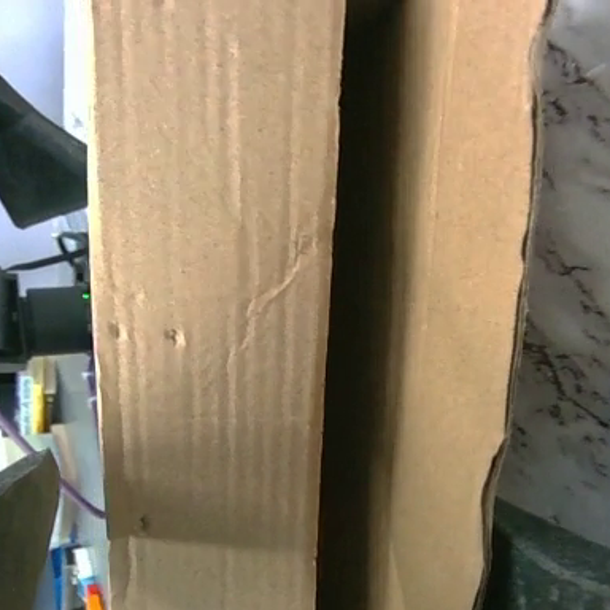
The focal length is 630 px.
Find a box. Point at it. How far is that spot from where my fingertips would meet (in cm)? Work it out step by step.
Where the fingertips would meet: pixel (223, 461), depth ≈ 14.9 cm
Box: pixel (261, 602), depth ≈ 10.2 cm
Forward = object depth - fingertip depth = 10.2 - 14.9 = -4.7 cm
Right of the fingertips ≈ 0.8 cm
Down from the fingertips ≈ 1.8 cm
Distance = √(forward² + right² + down²) = √((-4.7)² + 0.8² + 1.8²) = 5.1 cm
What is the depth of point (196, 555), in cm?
10.1
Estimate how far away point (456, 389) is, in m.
0.084
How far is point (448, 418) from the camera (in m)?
0.085
